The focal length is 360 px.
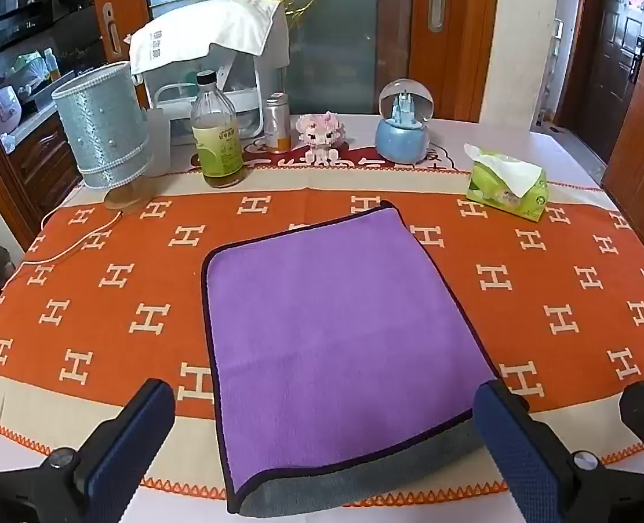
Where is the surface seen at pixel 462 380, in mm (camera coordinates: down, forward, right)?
(121, 334, 146)

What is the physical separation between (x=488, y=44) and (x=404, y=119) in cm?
35.6

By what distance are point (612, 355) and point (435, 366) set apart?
0.857 ft

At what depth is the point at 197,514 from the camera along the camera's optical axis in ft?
0.81

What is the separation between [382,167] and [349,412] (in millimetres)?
444

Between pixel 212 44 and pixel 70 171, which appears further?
pixel 70 171

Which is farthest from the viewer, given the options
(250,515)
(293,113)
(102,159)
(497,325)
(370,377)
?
(293,113)

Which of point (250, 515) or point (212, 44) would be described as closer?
point (250, 515)

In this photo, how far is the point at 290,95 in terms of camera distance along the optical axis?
83.9 cm

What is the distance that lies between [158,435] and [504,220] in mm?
561

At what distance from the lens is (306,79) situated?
2.643 feet

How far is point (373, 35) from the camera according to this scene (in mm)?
712

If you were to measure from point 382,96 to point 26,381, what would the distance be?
70.9cm

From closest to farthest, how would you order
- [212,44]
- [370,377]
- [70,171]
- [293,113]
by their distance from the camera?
[370,377] < [212,44] < [293,113] < [70,171]

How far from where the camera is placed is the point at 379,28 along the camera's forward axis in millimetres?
697

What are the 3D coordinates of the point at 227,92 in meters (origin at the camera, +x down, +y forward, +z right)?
(-0.332, 0.626, -0.183)

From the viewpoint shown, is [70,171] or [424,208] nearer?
[424,208]

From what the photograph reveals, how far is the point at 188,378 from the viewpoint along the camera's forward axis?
0.35 metres

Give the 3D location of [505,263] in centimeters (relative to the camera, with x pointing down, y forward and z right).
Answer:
(0.1, 45.3, 25.6)

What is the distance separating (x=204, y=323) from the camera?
0.39m

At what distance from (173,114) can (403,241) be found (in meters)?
0.52

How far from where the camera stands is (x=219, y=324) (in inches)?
15.27

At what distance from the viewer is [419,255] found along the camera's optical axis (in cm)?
45.5
